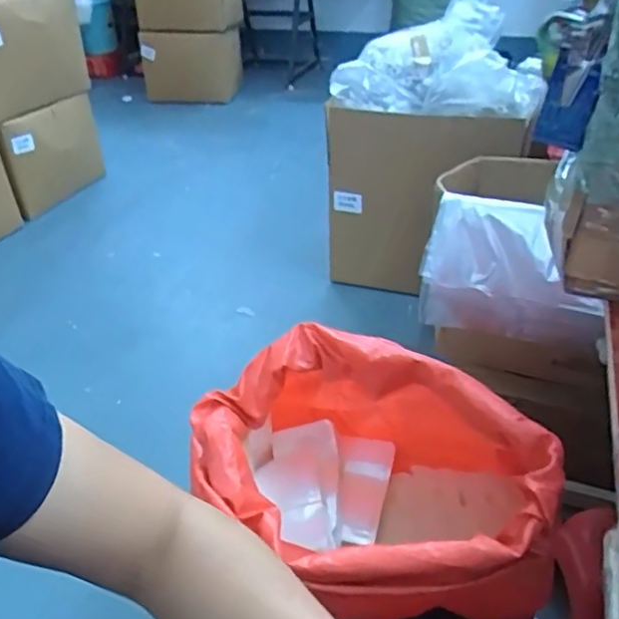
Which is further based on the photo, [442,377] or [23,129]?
[23,129]

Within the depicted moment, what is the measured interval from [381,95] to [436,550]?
1418mm

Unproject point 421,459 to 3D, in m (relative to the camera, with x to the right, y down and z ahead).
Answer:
(0.163, 0.220, 0.861)

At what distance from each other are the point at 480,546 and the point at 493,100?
130.3cm

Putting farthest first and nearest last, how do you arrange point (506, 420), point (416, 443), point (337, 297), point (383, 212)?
point (337, 297) → point (383, 212) → point (416, 443) → point (506, 420)

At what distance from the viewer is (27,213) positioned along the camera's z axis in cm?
223.6

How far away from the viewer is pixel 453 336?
1289 mm

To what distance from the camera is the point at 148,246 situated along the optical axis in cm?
228.4

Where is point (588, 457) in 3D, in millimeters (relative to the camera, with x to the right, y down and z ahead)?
(560, 298, 1192)

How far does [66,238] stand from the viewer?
225.3 cm

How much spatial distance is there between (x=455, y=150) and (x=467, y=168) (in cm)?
19.6

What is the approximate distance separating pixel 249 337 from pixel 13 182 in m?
1.107

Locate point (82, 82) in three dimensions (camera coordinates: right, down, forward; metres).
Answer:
(-0.899, -0.895, 2.335)

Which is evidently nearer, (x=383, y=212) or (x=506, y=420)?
(x=506, y=420)

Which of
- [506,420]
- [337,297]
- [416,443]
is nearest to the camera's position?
[506,420]

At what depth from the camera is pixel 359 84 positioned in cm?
168.9

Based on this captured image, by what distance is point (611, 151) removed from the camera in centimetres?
61.7

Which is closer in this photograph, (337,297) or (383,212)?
(383,212)

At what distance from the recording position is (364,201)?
5.938ft

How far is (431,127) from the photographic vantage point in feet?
4.937

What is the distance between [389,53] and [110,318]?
1.230m

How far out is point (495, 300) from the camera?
3.881ft

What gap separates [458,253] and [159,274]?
1244 millimetres
